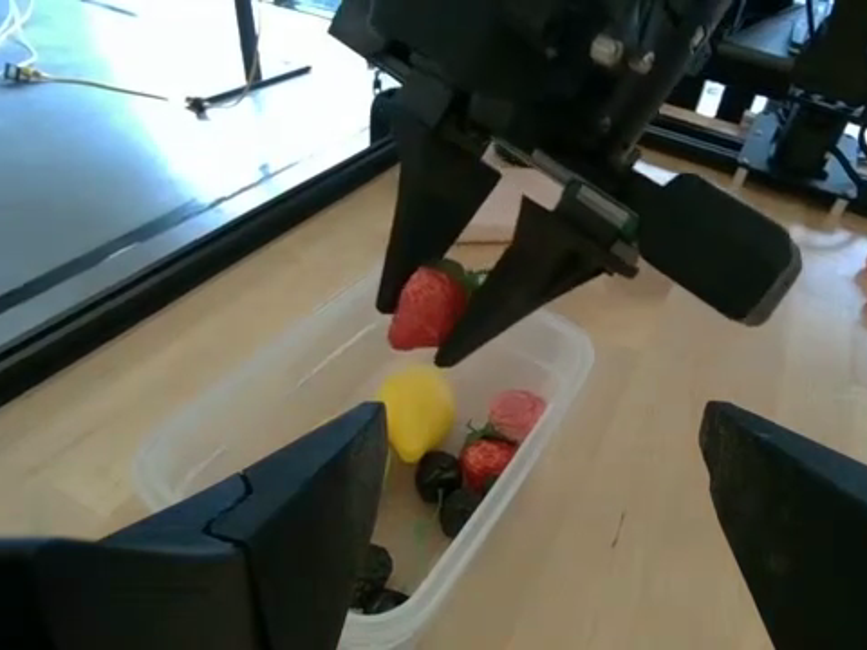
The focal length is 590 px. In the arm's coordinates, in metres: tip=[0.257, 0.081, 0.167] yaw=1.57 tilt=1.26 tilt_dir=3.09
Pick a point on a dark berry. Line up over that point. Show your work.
Dark berry: at (439, 470)
Going straight down, the gripper lands: below the image
Gap right in the image ≈ -0.014 m
Gap up in the image ≈ 0.108 m
Image right, in the arm's axes = (cos(yaw), sin(yaw)) = (cos(1.57), sin(1.57)) = (0.001, 1.000)
Image up, in the arm's axes = (-sin(yaw), cos(yaw)) = (-1.000, 0.001)
Move = gap right * image right + gap up * image up = -0.014 * (0.001, 1.000) + 0.108 * (-1.000, 0.001) = (-0.108, -0.014) m
Goal = tip + move = (0.257, 0.081) + (-0.108, -0.014) = (0.149, 0.067) m
Distance to move = sqrt((-0.108)^2 + (-0.014)^2) = 0.109 m
Lined up already (within 0.02 m)? 0.109 >= 0.02, so no
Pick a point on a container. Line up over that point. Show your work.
Container: at (315, 372)
Going straight down, the gripper lands: below the image
Gap right in the image ≈ -0.076 m
Gap up in the image ≈ 0.124 m
Image right, in the arm's axes = (cos(yaw), sin(yaw)) = (cos(1.57), sin(1.57)) = (0.001, 1.000)
Image up, in the arm's axes = (-sin(yaw), cos(yaw)) = (-1.000, 0.001)
Move = gap right * image right + gap up * image up = -0.076 * (0.001, 1.000) + 0.124 * (-1.000, 0.001) = (-0.124, -0.076) m
Goal = tip + move = (0.257, 0.081) + (-0.124, -0.076) = (0.133, 0.005) m
Distance to move = sqrt((-0.124)^2 + (-0.076)^2) = 0.145 m
Lined up already (within 0.02 m)? 0.145 >= 0.02, so no
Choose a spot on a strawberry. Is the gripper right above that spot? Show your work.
Strawberry: at (439, 286)
Going straight down, the gripper lands: below the image
Gap right in the image ≈ -0.024 m
Gap up in the image ≈ 0.110 m
Image right, in the arm's axes = (cos(yaw), sin(yaw)) = (cos(1.57), sin(1.57)) = (0.001, 1.000)
Image up, in the arm's axes = (-sin(yaw), cos(yaw)) = (-1.000, 0.001)
Move = gap right * image right + gap up * image up = -0.024 * (0.001, 1.000) + 0.110 * (-1.000, 0.001) = (-0.110, -0.024) m
Goal = tip + move = (0.257, 0.081) + (-0.110, -0.024) = (0.147, 0.057) m
Distance to move = sqrt((-0.110)^2 + (-0.024)^2) = 0.113 m
Lined up (within 0.02 m)? 0.113 >= 0.02, so no
